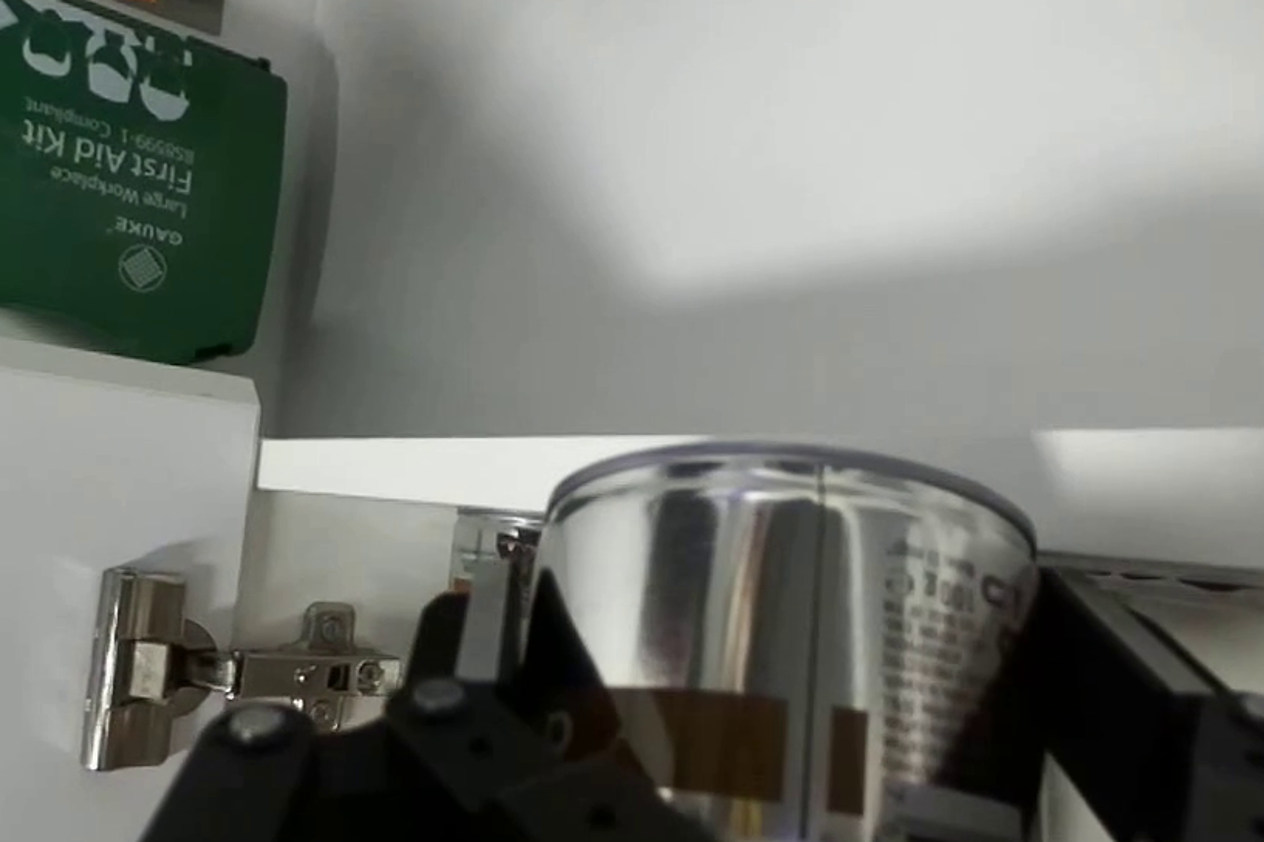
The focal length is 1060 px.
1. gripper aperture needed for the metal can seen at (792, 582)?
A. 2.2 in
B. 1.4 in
A. 2.2 in
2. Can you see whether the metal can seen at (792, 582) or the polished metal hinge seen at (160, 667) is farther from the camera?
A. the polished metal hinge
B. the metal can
A. the polished metal hinge
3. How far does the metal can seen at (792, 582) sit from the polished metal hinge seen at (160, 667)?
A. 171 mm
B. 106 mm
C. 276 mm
C. 276 mm
